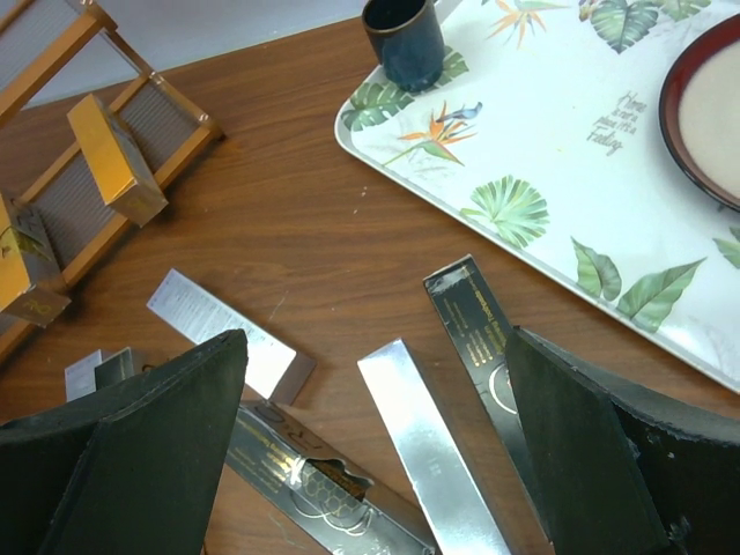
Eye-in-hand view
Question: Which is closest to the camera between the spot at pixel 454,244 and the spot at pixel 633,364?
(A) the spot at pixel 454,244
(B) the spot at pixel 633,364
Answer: (B) the spot at pixel 633,364

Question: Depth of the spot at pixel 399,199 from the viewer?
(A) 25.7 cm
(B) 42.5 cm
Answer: (B) 42.5 cm

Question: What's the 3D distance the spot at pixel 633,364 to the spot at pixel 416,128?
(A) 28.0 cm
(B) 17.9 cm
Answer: (A) 28.0 cm

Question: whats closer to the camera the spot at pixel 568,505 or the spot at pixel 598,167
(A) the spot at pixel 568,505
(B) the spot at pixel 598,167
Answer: (A) the spot at pixel 568,505

